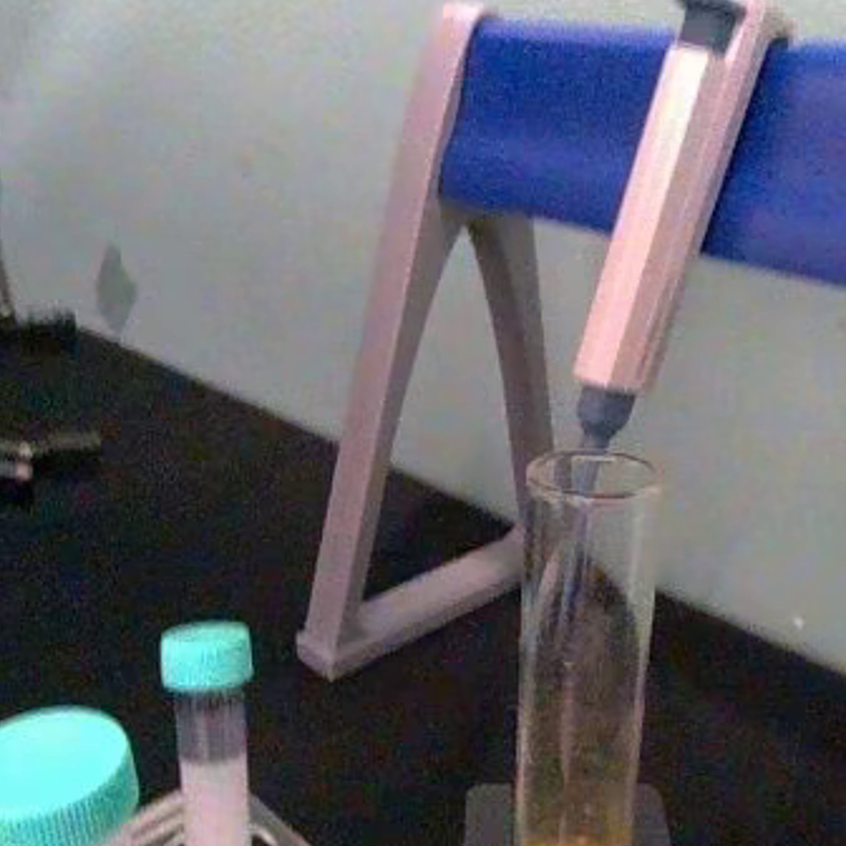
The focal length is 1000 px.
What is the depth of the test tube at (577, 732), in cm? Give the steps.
True size ≈ 1.5 cm
Opposite edges: (520, 731), (638, 735)
Apparent size = √((638 - 520)² + (735 - 731)²) = 118 px
Depth = focal length · true size / apparent size = 1000 · 1.5 / 118 = 12.7 cm
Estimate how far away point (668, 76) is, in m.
0.283
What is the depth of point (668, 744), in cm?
41.3
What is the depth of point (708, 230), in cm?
31.1
